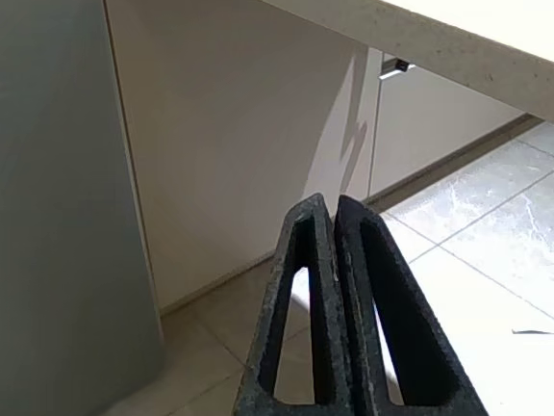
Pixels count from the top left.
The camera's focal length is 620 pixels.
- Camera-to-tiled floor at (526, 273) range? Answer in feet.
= 5.2
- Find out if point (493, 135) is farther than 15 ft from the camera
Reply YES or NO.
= NO.
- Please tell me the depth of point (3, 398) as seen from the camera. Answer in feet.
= 3.3
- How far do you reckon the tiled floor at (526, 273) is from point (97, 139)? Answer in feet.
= 3.7
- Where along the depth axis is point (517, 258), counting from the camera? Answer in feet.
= 5.3
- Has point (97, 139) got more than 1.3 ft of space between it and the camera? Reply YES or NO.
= YES.
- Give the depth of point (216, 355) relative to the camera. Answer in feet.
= 4.5
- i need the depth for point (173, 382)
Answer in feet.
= 4.3
